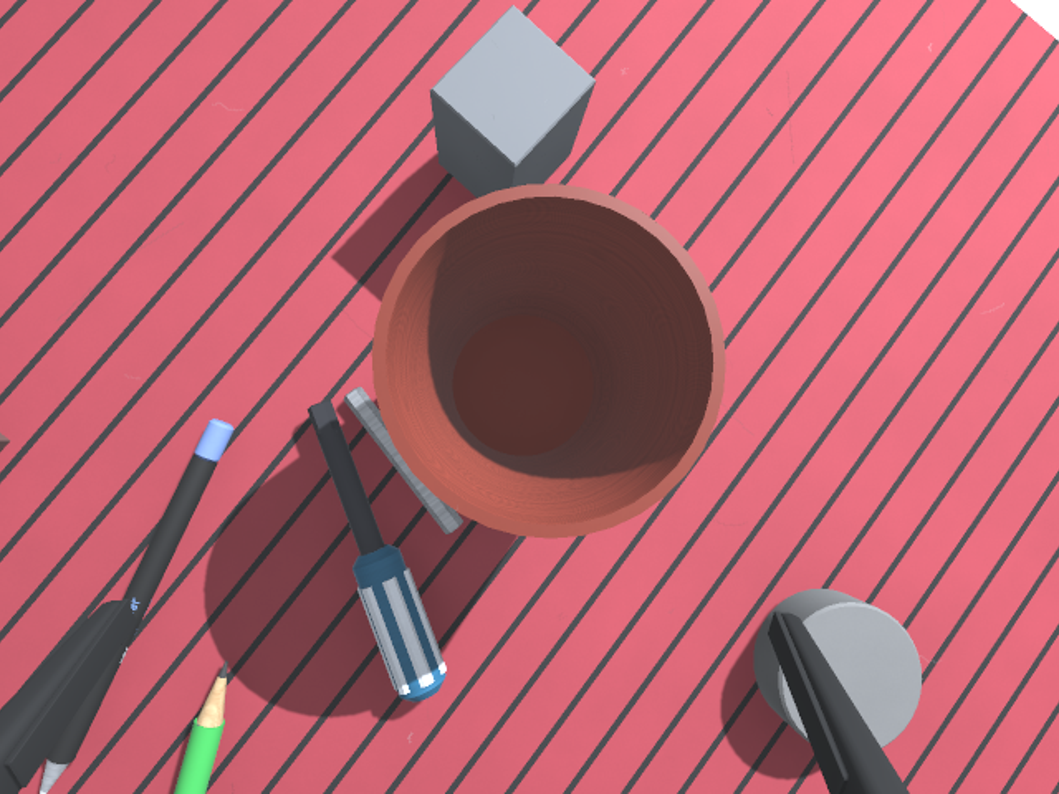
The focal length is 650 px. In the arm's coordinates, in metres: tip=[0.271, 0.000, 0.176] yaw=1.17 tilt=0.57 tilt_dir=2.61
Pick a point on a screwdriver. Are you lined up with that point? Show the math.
Screwdriver: at (381, 574)
Going straight down, the gripper lands at: (464, 504)
Error right in the image ≈ -0.026 m
Error up in the image ≈ -0.022 m
Image right, in the arm's axes = (cos(yaw), sin(yaw)) = (cos(1.17), sin(1.17)) = (0.390, 0.921)
Image up, in the arm's axes = (-sin(yaw), cos(yaw)) = (-0.921, 0.390)
Move = error right × image right + error up × image up = -0.026 × (0.390, 0.921) + (-0.022) × (-0.921, 0.390) = (0.010, -0.033) m
Goal = tip + move = (0.271, 0.000) + (0.010, -0.033) = (0.281, -0.033) m
Length of the move = √(0.010² + (-0.033)²) = 0.034 m
Lined up (within 0.02 m)? 0.034 ≥ 0.02, so no
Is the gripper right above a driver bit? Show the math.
Driver bit: at (379, 435)
Going straight down, the gripper lands at: (464, 504)
Error right in the image ≈ -0.031 m
Error up in the image ≈ 0.024 m
Image right, in the arm's axes = (cos(yaw), sin(yaw)) = (cos(1.17), sin(1.17)) = (0.390, 0.921)
Image up, in the arm's axes = (-sin(yaw), cos(yaw)) = (-0.921, 0.390)
Move = error right × image right + error up × image up = -0.031 × (0.390, 0.921) + 0.024 × (-0.921, 0.390) = (-0.034, -0.019) m
Goal = tip + move = (0.271, 0.000) + (-0.034, -0.019) = (0.237, -0.019) m
Length of the move = √((-0.034)² + (-0.019)²) = 0.039 m
Lined up (within 0.02 m)? 0.039 ≥ 0.02, so no
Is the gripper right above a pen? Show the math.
Pen: at (144, 586)
Going straight down, the gripper lands at: (464, 504)
Error right in the image ≈ -0.106 m
Error up in the image ≈ -0.027 m
Image right, in the arm's axes = (cos(yaw), sin(yaw)) = (cos(1.17), sin(1.17)) = (0.390, 0.921)
Image up, in the arm's axes = (-sin(yaw), cos(yaw)) = (-0.921, 0.390)
Move = error right × image right + error up × image up = -0.106 × (0.390, 0.921) + (-0.027) × (-0.921, 0.390) = (-0.016, -0.108) m
Goal = tip + move = (0.271, 0.000) + (-0.016, -0.108) = (0.255, -0.108) m
Length of the move = √((-0.016)² + (-0.108)²) = 0.109 m
Lined up (within 0.02 m)? 0.109 ≥ 0.02, so no
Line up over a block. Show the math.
Block: at (508, 108)
Going straight down, the gripper lands at: (464, 504)
Error right in the image ≈ 0.010 m
Error up in the image ≈ 0.120 m
Image right, in the arm's axes = (cos(yaw), sin(yaw)) = (cos(1.17), sin(1.17)) = (0.390, 0.921)
Image up, in the arm's axes = (-sin(yaw), cos(yaw)) = (-0.921, 0.390)
Move = error right × image right + error up × image up = 0.010 × (0.390, 0.921) + 0.120 × (-0.921, 0.390) = (-0.107, 0.056) m
Goal = tip + move = (0.271, 0.000) + (-0.107, 0.056) = (0.164, 0.056) m
Length of the move = √((-0.107)² + 0.056²) = 0.121 m
Already lined up (within 0.02 m)? 0.121 ≥ 0.02, so no
